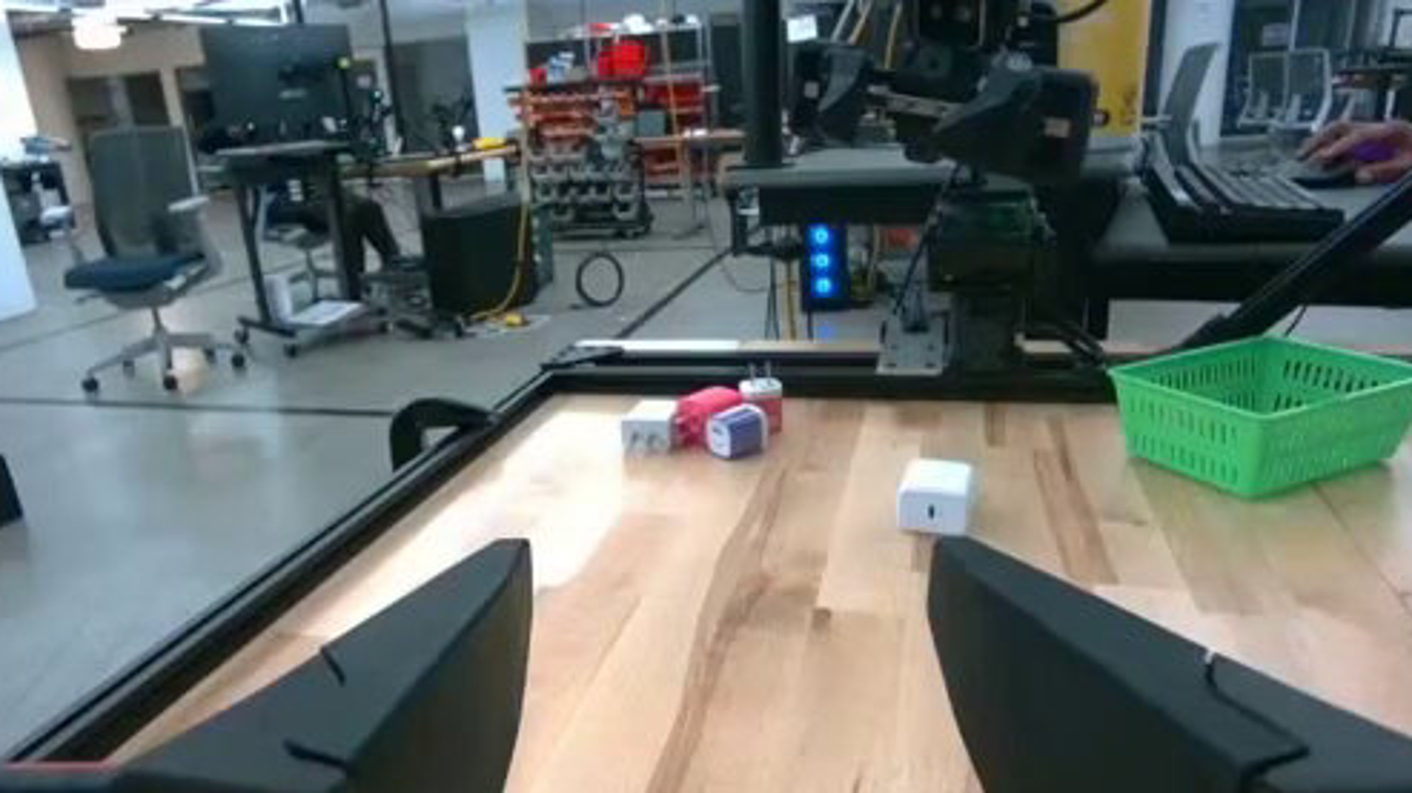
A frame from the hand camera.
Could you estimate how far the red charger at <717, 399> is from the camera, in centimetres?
about 68.1 cm
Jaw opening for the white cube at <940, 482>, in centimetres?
about 3.8 cm
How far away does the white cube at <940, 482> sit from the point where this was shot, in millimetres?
about 522 mm
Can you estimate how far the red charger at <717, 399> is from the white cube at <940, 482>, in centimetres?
about 20.2 cm
